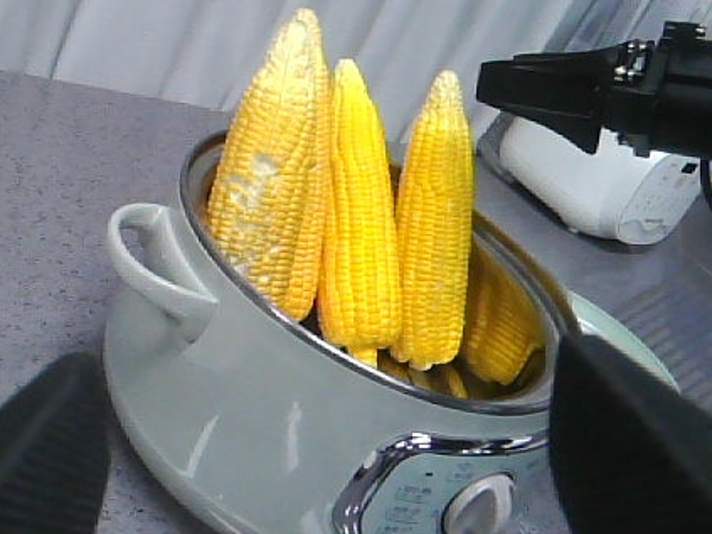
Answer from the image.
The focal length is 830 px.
I need the actual distance from the surface at column 561, row 118 to the surface at column 401, row 17, not the on-screen one.
[1] 47.6 cm
[2] 24.5 cm
[3] 12.6 cm
[4] 92.3 cm
[1]
What distance separates the surface at column 635, row 256 from the camera?
[1] 22.1 cm
[2] 106.7 cm
[3] 37.4 cm
[4] 63.1 cm
[2]
Distance between the surface at column 440, row 297 and the surface at column 680, row 2 please
[1] 35.4 cm
[2] 64.3 cm
[2]
Which one is more in the foreground, the surface at column 381, row 470 or the surface at column 561, row 118?
[1] the surface at column 561, row 118
[2] the surface at column 381, row 470
[2]
Relative to the camera, is the surface at column 401, row 17 nearer than the surface at column 440, row 297?
[1] Yes
[2] No
[2]
For this image, determine the depth of the surface at column 680, row 2.
[1] 153.5 cm
[2] 246.5 cm
[3] 95.6 cm
[4] 395.8 cm
[3]
